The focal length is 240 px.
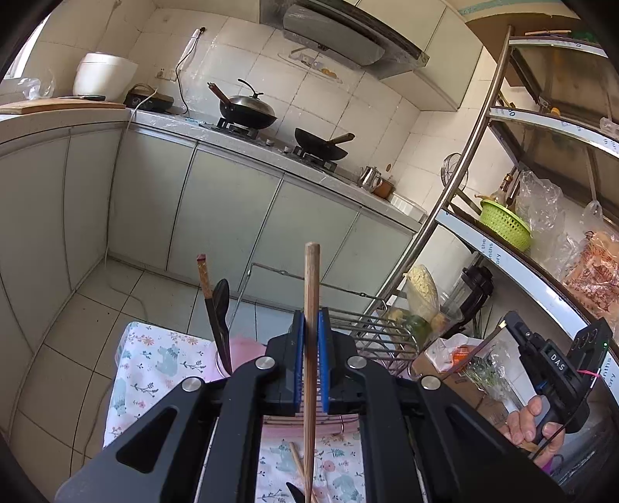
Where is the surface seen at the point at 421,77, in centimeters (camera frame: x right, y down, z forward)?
(60.8, -95.2, 93.7)

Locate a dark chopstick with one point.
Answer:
[207, 286]

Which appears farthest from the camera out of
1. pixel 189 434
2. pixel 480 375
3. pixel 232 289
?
pixel 232 289

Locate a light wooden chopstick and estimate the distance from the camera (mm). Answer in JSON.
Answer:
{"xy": [311, 294], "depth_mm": 116}

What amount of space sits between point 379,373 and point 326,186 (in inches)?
38.66

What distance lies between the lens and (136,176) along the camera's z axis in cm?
79.6

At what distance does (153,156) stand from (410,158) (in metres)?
1.48

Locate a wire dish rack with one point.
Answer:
[372,329]

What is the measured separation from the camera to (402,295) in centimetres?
71.6

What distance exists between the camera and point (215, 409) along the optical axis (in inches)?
2.40

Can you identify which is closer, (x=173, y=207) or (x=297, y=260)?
(x=173, y=207)

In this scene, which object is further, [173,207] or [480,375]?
[173,207]

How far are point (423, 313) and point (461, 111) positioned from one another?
4.036 feet

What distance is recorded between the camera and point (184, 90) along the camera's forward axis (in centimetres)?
106.9

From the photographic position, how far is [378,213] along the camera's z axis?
1118mm

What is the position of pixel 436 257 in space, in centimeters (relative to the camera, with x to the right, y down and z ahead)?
(61.7, 2.8, 104.6)

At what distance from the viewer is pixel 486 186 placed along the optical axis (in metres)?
0.84

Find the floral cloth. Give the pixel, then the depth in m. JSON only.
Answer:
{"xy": [155, 372], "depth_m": 0.277}

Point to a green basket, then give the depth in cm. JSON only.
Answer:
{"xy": [504, 222], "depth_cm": 45.3}

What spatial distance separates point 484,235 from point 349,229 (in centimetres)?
71.0

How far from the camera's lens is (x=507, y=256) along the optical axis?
39.4 centimetres

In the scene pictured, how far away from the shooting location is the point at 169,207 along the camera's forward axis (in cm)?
90.3
